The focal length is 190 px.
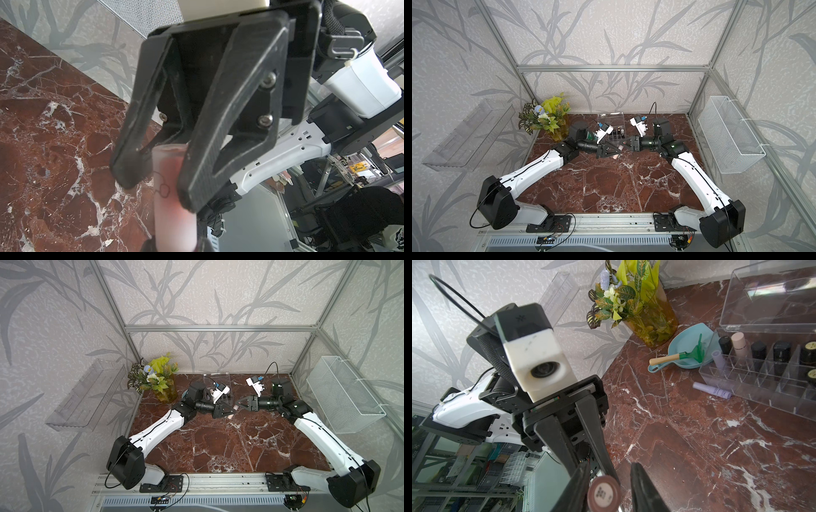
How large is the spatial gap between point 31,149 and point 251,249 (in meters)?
0.62

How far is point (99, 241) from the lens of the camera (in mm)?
307

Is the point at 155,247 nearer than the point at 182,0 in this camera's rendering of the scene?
Yes

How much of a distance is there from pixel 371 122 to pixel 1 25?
2.743 feet

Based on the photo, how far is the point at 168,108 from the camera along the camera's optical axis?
5.00 inches

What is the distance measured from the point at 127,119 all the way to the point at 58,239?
31.5cm

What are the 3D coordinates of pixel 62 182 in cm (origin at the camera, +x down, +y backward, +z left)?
(9.9, -32.4, 26.2)

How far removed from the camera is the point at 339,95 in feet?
1.01

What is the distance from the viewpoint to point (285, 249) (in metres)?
0.71

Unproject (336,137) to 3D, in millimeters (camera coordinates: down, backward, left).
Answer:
(21, -382, -237)

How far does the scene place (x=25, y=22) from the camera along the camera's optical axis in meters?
0.54

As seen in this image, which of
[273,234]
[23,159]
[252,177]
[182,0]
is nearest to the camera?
[182,0]

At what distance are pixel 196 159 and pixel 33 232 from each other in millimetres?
343

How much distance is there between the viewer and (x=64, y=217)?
0.29 m

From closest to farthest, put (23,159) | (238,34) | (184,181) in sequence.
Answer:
(184,181) → (238,34) → (23,159)

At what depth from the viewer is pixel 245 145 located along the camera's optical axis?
105 millimetres

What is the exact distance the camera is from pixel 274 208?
858 millimetres

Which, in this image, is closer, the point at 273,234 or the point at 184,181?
the point at 184,181

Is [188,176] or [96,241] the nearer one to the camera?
[188,176]

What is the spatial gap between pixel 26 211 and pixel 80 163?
125 millimetres

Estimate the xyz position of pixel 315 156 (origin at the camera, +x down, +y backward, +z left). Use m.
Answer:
(0.058, -0.402, -0.214)

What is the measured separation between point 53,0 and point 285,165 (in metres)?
0.72

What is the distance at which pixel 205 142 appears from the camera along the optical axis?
7.0 cm
